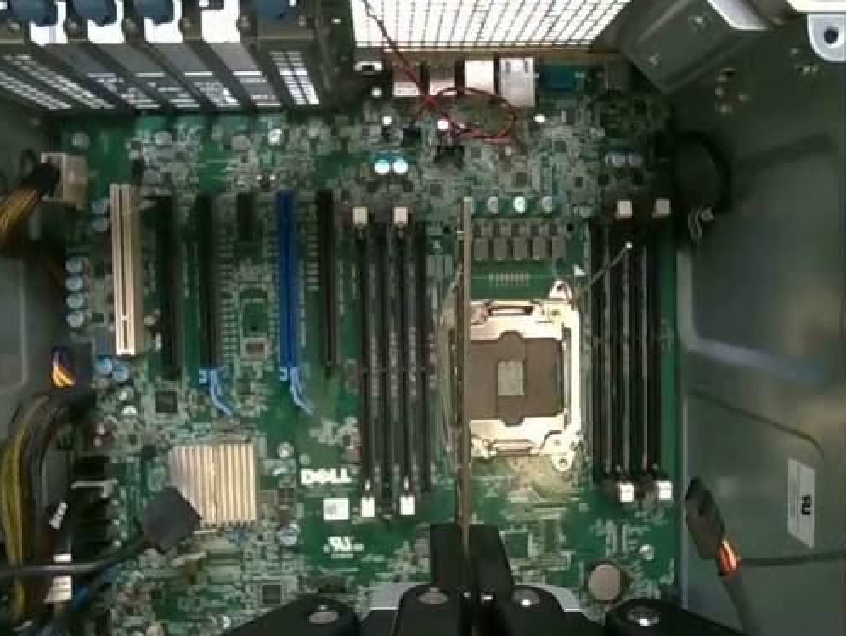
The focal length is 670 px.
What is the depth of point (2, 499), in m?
0.27
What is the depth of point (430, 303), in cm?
36.1
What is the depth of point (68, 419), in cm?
29.0
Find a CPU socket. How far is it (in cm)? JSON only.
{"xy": [524, 369], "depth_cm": 36.3}
